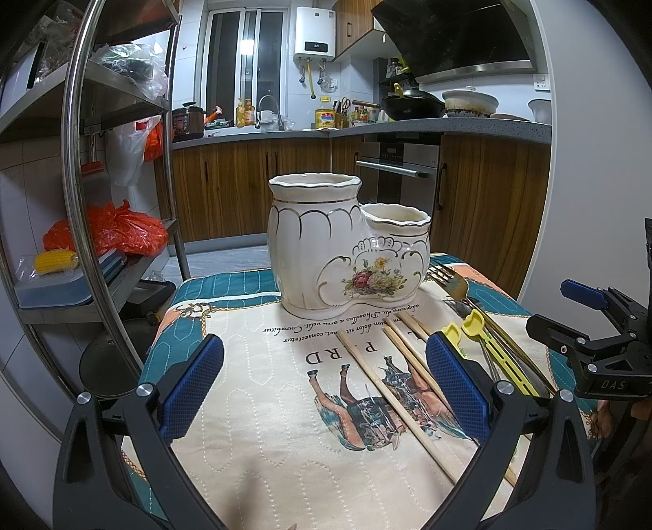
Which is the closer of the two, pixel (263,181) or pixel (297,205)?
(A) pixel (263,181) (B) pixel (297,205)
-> B
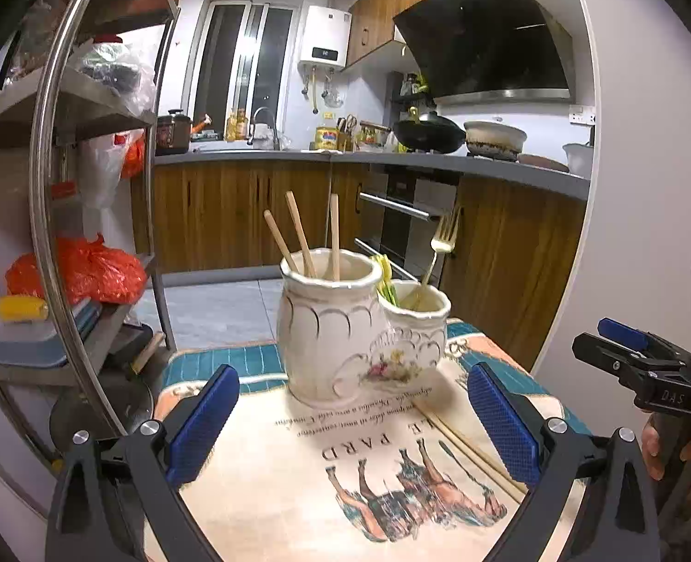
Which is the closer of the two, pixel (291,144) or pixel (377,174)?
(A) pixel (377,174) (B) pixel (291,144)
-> A
